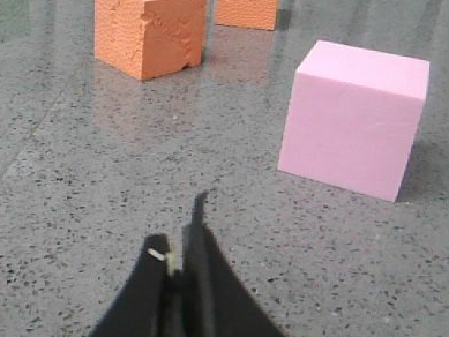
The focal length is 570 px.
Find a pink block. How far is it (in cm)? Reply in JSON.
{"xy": [356, 105], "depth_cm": 28.3}
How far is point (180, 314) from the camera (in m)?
0.098
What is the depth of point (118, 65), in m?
0.434
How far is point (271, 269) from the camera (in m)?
0.243
